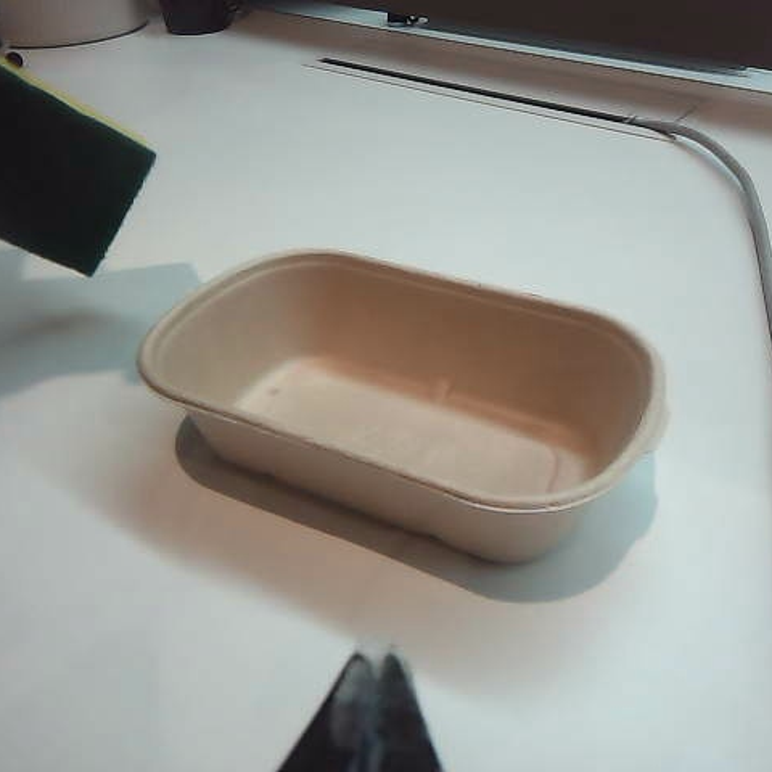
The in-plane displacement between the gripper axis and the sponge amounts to 140 millimeters left and 50 millimeters up.
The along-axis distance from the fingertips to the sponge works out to 189 millimeters.
